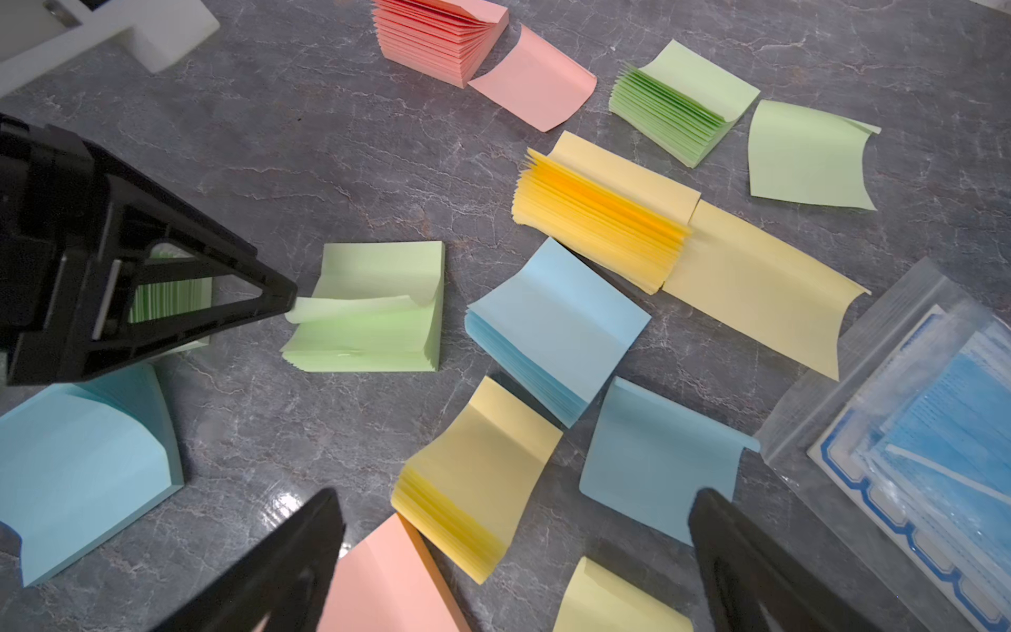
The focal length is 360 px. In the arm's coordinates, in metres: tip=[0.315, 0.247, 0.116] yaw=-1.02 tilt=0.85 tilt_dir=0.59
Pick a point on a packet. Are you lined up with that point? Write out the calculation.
Packet: pixel (875, 338)
Going straight down, the gripper lands at: (525, 487)
Offset right in the image ≈ 0.210 m
Offset up in the image ≈ 0.076 m
Image right, in the arm's axes = (cos(yaw), sin(yaw)) = (cos(-1.02), sin(-1.02)) = (0.523, -0.852)
Image up, in the arm's axes = (-sin(yaw), cos(yaw)) = (0.852, 0.523)
Move = offset right * image right + offset up * image up = 0.210 * (0.523, -0.852) + 0.076 * (0.852, 0.523) = (0.175, -0.139) m
Goal = tip + move = (0.315, 0.247) + (0.175, -0.139) = (0.490, 0.108) m
Distance to move = sqrt(0.175^2 + (-0.139)^2) = 0.223 m
Lined up (within 0.02 m)? 0.223 >= 0.02, so no
